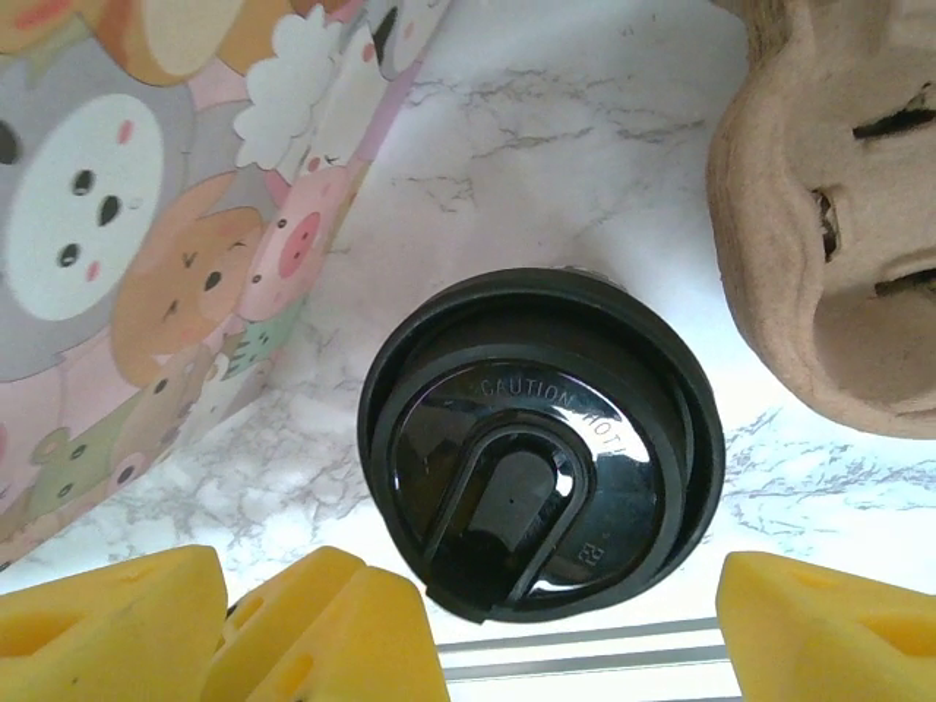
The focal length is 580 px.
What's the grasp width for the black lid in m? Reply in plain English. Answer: Width-wise, the black lid comes in at 0.081 meters.
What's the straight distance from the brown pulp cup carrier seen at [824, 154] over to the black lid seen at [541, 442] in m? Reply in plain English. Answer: In the real scene, the brown pulp cup carrier seen at [824, 154] and the black lid seen at [541, 442] are separated by 0.122 meters, point to point.
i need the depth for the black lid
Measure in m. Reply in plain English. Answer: The camera sees the black lid at a depth of 0.124 meters.
